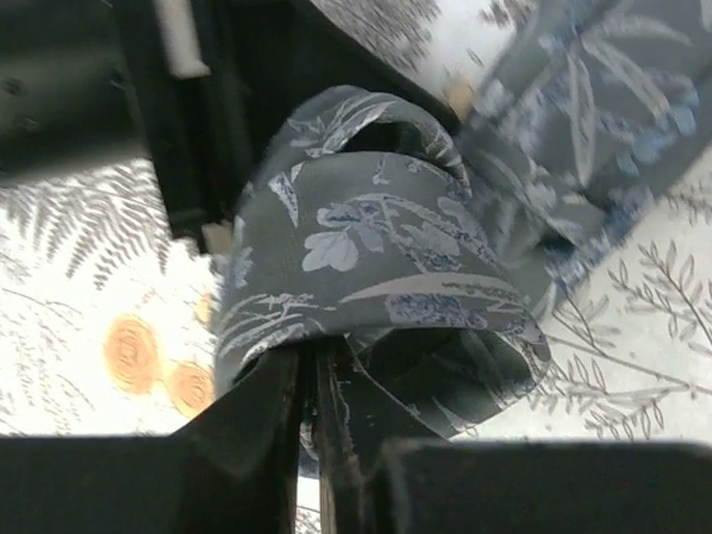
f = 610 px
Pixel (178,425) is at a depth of 28 cm.
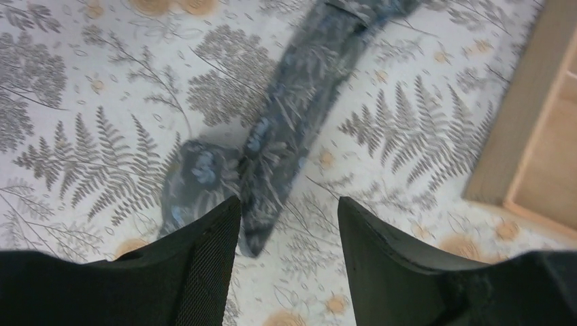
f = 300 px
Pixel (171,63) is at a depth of 26 cm.
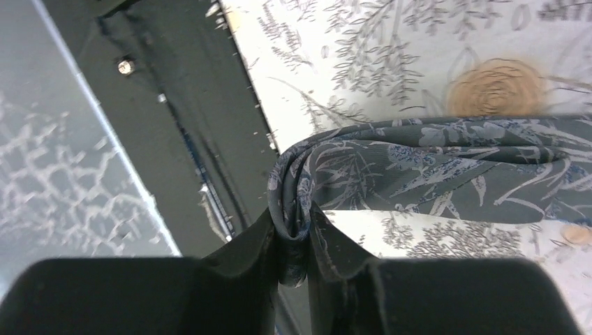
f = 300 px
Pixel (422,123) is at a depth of 15 cm.
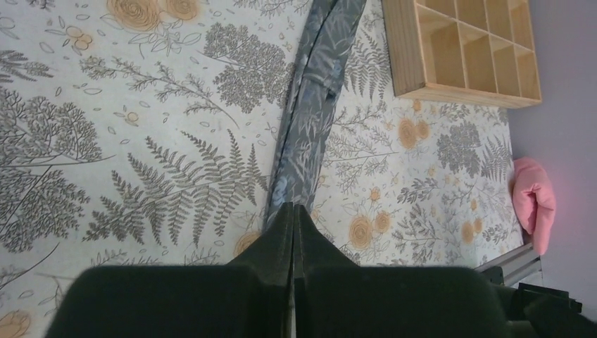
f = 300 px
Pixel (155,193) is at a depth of 25 cm.
